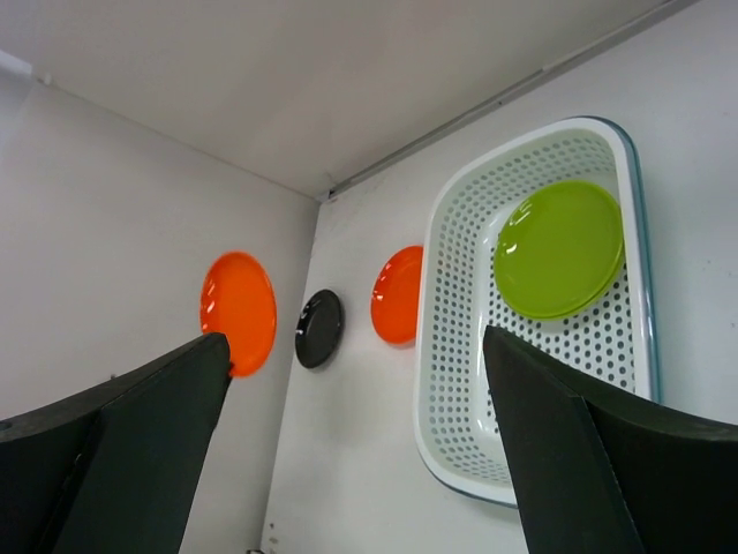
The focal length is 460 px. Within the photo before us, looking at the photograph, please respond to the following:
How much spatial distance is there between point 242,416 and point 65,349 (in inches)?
12.86

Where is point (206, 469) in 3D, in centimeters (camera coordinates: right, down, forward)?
(-29.9, 34.3, 82.3)

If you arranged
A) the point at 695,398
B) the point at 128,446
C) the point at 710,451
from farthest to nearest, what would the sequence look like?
the point at 695,398 > the point at 128,446 > the point at 710,451

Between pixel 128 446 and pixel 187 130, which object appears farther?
pixel 187 130

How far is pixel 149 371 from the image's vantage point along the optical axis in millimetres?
106

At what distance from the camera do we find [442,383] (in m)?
0.509

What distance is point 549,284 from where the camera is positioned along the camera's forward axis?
476mm

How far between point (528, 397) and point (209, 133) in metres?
0.902

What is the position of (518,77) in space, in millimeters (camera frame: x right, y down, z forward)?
(210, -289, 645)

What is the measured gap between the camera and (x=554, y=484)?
0.094 meters

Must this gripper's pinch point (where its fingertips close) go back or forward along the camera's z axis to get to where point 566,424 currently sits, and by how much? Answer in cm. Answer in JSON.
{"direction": "back", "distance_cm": 6.2}

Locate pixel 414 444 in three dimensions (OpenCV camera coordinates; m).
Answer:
(0.057, 0.215, 0.596)

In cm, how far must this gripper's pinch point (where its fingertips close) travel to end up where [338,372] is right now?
64.6

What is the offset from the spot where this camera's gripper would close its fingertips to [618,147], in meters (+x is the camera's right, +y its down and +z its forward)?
(0.220, -0.135, 0.243)

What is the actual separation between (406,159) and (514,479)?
2.407 feet

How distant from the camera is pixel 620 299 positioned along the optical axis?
0.434m

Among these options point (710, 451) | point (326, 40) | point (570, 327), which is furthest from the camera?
point (326, 40)

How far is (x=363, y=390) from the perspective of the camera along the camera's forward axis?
27.95 inches

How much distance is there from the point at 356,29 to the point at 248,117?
29.4cm

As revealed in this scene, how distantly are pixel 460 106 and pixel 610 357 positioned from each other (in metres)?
0.461

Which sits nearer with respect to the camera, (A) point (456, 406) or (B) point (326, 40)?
(A) point (456, 406)

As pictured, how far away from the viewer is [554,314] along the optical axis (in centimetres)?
45.2

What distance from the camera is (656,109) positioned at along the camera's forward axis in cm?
46.8

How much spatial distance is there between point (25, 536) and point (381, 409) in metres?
0.624

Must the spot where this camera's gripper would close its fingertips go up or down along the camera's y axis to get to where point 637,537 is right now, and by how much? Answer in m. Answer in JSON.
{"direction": "down", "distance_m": 0.020}

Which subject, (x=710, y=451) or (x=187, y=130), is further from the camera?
(x=187, y=130)

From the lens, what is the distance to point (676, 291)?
1.325 ft
